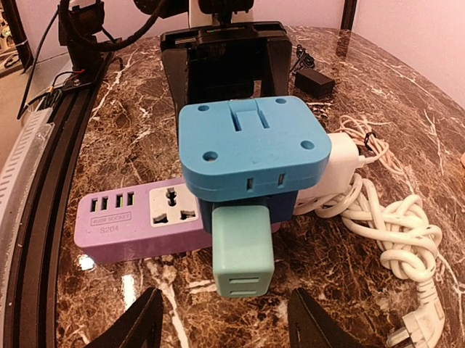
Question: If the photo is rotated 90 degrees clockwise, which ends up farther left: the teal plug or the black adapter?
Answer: The teal plug

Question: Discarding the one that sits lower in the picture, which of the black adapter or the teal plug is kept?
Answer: The black adapter

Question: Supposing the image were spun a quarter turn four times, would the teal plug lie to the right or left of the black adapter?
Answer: Left

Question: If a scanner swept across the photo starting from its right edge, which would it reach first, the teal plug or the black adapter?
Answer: The black adapter

